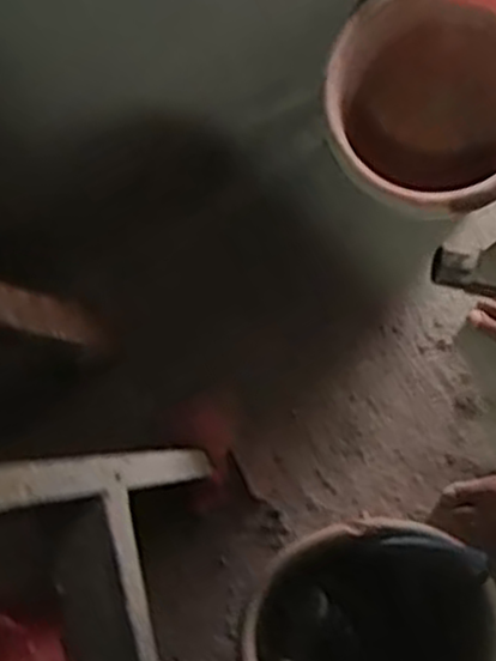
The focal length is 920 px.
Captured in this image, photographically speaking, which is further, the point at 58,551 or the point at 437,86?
the point at 437,86

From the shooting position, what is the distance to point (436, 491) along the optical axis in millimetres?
1164

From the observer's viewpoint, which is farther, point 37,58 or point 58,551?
point 37,58

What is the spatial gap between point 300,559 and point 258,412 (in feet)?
0.827

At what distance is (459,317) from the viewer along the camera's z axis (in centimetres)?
121.8

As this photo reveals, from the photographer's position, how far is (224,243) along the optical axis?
4.072ft

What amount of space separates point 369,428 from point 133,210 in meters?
0.419

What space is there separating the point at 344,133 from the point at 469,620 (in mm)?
584

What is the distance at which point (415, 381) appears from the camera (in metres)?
1.212

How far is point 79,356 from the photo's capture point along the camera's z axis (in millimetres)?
1194

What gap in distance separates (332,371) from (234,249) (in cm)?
21.2

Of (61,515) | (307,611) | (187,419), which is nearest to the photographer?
(61,515)

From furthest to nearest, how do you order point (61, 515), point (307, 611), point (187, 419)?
point (187, 419) → point (307, 611) → point (61, 515)

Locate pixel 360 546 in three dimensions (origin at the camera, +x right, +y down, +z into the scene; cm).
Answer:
(12.5, 24.0, 99.7)

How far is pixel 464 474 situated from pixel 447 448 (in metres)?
0.041

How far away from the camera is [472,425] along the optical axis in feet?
3.844

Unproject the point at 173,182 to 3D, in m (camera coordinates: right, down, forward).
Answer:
(-0.095, -0.192, 1.226)

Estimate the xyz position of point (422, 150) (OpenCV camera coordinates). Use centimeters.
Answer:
(23.8, -24.3, 123.4)

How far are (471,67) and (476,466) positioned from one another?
516 millimetres

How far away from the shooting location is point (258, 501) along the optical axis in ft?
3.886

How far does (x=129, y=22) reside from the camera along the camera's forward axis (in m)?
1.037

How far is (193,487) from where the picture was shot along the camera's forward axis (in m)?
1.147

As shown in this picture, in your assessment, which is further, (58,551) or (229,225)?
(229,225)
